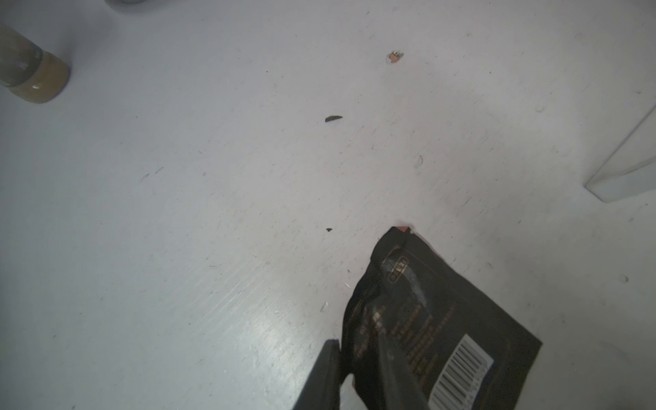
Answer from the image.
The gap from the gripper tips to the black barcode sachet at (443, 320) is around 4.7cm.
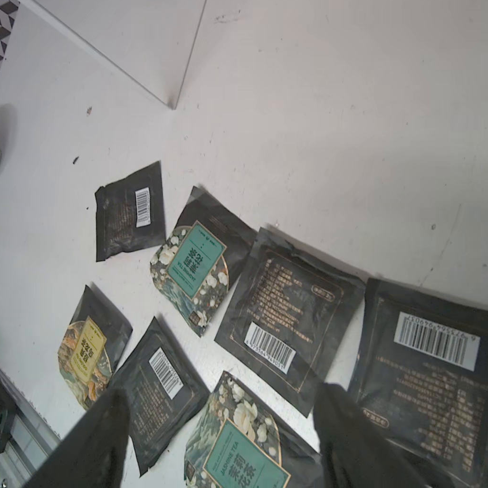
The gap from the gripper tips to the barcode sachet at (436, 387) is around 13.7cm.
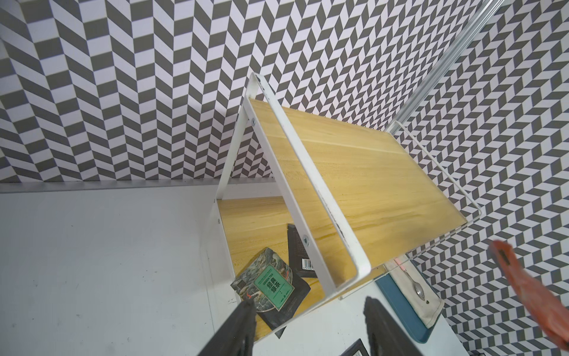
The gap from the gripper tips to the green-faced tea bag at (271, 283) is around 19.2cm.
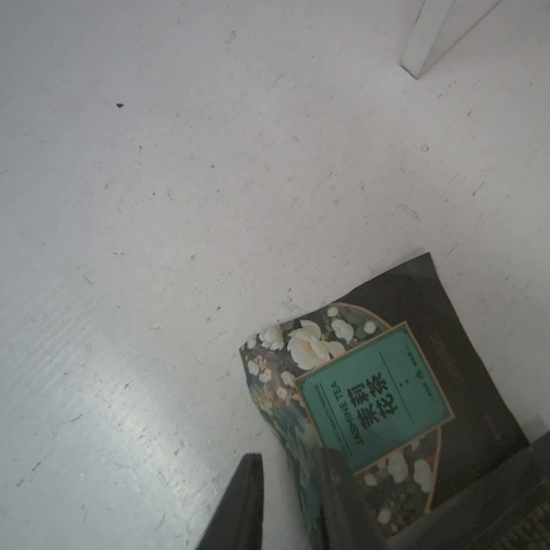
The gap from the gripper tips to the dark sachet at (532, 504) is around 9.6cm.
